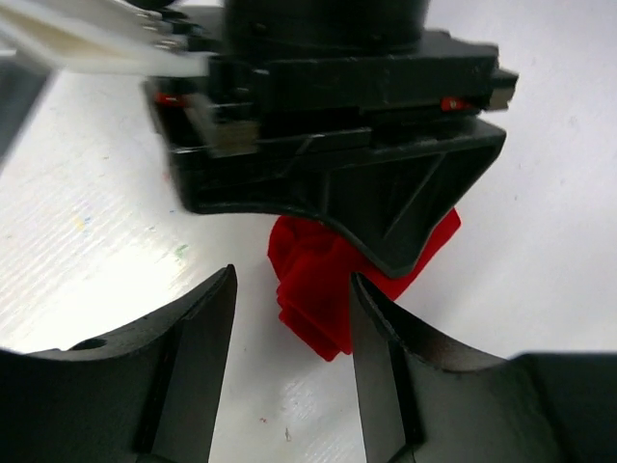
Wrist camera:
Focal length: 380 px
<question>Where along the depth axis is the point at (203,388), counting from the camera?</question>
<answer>10.6 cm</answer>
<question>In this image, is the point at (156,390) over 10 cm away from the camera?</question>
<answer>nope</answer>
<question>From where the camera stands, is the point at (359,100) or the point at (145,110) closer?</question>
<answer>the point at (359,100)</answer>
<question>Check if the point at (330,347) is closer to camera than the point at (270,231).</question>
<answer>yep</answer>
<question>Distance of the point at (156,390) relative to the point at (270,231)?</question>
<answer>12.7 cm</answer>
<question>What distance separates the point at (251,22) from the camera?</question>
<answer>8.4 cm</answer>
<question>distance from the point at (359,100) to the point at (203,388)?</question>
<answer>8.6 cm</answer>
